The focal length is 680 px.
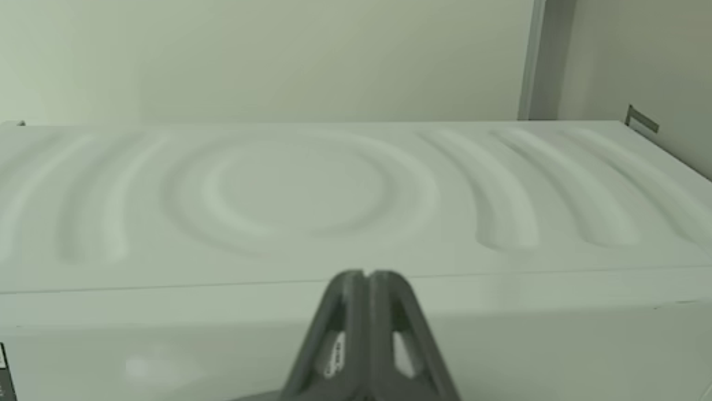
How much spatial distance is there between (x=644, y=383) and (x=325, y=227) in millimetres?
303

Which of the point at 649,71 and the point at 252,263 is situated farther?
the point at 649,71

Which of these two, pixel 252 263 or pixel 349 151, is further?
pixel 349 151

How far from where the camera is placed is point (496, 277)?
0.55 meters

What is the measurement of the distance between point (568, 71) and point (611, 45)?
134 mm

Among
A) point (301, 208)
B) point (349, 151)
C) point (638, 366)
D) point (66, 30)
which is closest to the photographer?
point (638, 366)

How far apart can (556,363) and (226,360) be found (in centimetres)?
25.2

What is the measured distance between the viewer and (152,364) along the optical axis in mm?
468

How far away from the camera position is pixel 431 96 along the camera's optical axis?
1.10 metres

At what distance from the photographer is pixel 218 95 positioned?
1044 millimetres

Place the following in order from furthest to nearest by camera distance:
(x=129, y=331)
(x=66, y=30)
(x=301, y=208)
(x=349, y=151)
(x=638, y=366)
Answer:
1. (x=66, y=30)
2. (x=349, y=151)
3. (x=301, y=208)
4. (x=638, y=366)
5. (x=129, y=331)

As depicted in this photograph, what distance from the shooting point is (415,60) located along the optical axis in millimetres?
1073

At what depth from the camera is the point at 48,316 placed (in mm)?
455

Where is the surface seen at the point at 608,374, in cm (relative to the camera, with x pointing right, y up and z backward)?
(19.9, -13.7, -52.3)

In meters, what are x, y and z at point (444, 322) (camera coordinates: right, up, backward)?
(0.063, -0.088, -0.486)

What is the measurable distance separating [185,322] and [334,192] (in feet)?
0.90

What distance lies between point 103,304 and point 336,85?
66.0cm

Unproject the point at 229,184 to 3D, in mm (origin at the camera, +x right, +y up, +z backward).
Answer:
(-135, 18, -708)

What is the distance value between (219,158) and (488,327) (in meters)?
0.41

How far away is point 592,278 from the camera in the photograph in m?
0.55

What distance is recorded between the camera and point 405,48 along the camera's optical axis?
41.90 inches

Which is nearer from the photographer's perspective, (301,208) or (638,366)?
(638,366)

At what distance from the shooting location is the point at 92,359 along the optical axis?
0.46m
